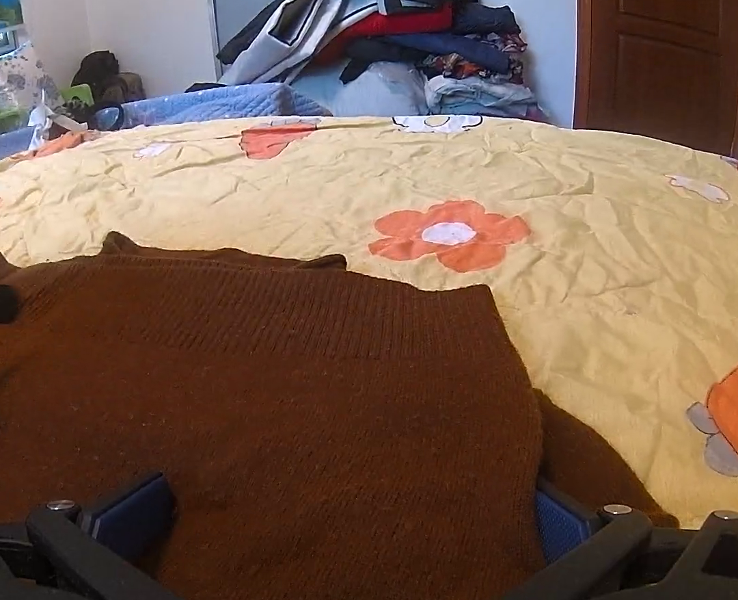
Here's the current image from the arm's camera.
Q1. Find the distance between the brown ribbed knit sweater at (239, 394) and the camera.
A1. 7.1 inches.

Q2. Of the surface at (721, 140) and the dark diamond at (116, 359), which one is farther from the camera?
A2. No dark diamond in view.

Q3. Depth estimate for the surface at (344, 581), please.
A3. 4.1 inches.

